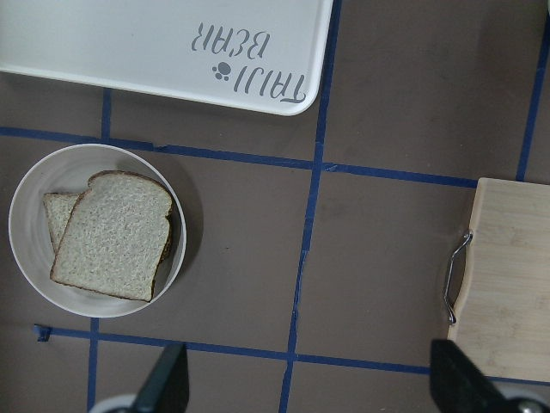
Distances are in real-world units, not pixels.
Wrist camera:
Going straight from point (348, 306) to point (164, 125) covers 30.4 centimeters.
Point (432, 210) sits 46.7 centimeters from the camera.
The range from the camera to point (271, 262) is 47.6 centimeters.
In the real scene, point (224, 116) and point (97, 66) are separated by 14.9 centimeters, point to point.
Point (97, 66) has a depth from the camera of 44.0 centimeters.
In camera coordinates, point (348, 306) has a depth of 48.4 centimeters.
